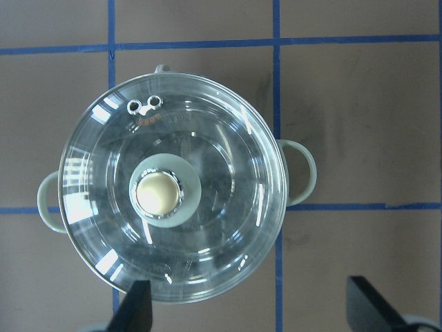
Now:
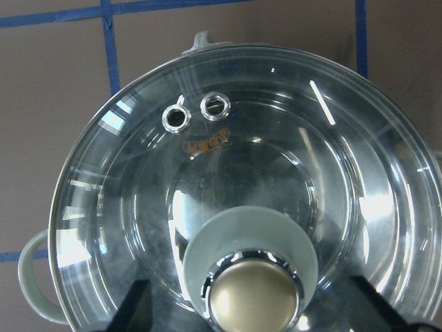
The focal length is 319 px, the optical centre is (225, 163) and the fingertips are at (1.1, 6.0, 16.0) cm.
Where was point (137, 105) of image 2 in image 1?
[117, 100]
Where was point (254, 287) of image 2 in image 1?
[160, 185]
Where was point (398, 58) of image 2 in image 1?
[300, 91]
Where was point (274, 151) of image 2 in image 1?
[203, 140]
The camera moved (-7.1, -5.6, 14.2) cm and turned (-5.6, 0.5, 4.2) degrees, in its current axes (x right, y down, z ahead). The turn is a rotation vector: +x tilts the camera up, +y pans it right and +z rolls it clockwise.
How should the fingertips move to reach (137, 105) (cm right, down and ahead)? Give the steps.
In image 1: (117, 100)
Lens distortion: small
Corrected for the turn = (117, 100) rotated by (5.6, -0.5, -4.2) degrees = (106, 75)
Shift in x = 106 - 137 = -31 px
Pixels from centre = 106 - 225 = -119 px
Depth = (focal length * move right - pixels from centre * move ahead) / shift = (319 * (-7.1) - (-119) * 14.2) / (-31) = (-2264.9 - (-1689.8)) / (-31) = -575.1 / (-31) = 18.6 cm
Right of the camera = (x - centre x) * depth / focal length = (137 - 225) * 18.6 / 319 = -5.1 cm
Down from the camera = (y - centre y) * depth / focal length = (105 - 163) * 18.6 / 319 = -3.4 cm
From the fingertips = (right, down, depth) - fingertips = (-5.1, -3.4, 18.6) - (1.1, 6.0, 16.0) = (-6.2, -9.4, 2.6) cm
Would closing now pinch that exact spot? no
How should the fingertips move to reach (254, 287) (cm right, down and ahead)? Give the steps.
In image 1: (160, 185)
Lens distortion: small
Corrected for the turn = (160, 185) rotated by (5.6, -0.5, -4.2) degrees = (158, 159)
Shift in y = 159 - 287 = -128 px
Pixels from centre = 159 - 163 = -4 px
Depth = (focal length * move down - pixels from centre * move ahead) / shift = (319 * (-5.6) - (-4) * 14.2) / (-128) = (-1786.4 - (-56.8)) / (-128) = -1729.6 / (-128) = 13.5 cm
Right of the camera = (x - centre x) * depth / focal length = (254 - 225) * 13.5 / 319 = 1.2 cm
Down from the camera = (y - centre y) * depth / focal length = (287 - 163) * 13.5 / 319 = 5.2 cm
From the fingertips = (right, down, depth) - fingertips = (1.2, 5.2, 13.5) - (1.1, 6.0, 16.0) = (0.1, -0.8, -2.5) cm
Would closing now pinch that exact spot? yes
